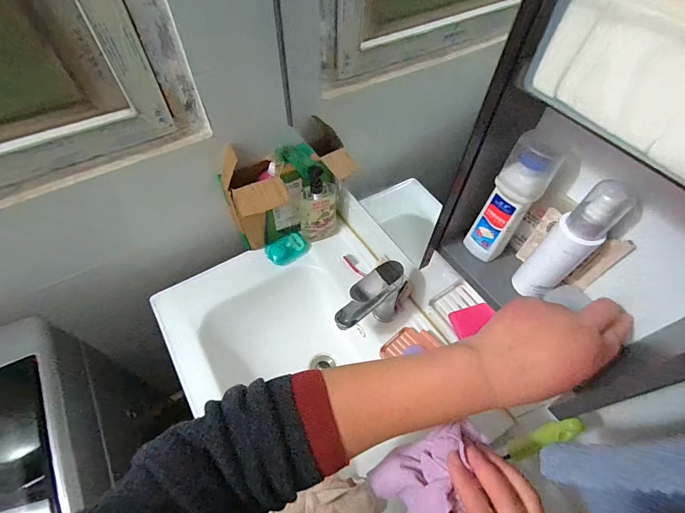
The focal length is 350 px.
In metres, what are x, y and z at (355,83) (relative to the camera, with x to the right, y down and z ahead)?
(0.028, -0.366, 0.730)

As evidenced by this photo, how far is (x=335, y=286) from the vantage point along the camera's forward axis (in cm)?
78.8

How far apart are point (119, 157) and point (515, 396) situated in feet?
2.239

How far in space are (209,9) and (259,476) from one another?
60.4 cm

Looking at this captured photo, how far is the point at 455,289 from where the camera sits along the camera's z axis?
0.535 m

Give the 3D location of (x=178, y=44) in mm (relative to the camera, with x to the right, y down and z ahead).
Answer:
(-242, -314, 510)

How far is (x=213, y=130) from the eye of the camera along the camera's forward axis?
63.1 cm

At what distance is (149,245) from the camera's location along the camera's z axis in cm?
76.8

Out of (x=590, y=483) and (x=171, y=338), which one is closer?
(x=590, y=483)

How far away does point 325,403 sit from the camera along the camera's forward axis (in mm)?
266

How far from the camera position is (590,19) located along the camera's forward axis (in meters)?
0.177

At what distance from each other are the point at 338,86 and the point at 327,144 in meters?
0.118

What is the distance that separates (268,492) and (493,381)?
0.610 feet

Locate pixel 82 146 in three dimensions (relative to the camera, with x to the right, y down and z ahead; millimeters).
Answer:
(-416, -176, 553)

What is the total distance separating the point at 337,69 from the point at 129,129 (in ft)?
1.300

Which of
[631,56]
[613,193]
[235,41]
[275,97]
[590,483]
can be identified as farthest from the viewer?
[275,97]

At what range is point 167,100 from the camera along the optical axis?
1.879 ft

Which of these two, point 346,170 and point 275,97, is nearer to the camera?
point 275,97

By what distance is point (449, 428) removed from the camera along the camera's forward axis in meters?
0.327

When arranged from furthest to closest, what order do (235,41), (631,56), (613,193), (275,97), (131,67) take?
(275,97)
(235,41)
(131,67)
(613,193)
(631,56)

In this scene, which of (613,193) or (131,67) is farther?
(131,67)

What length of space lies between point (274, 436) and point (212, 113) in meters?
0.559

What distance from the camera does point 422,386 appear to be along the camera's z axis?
0.887 ft
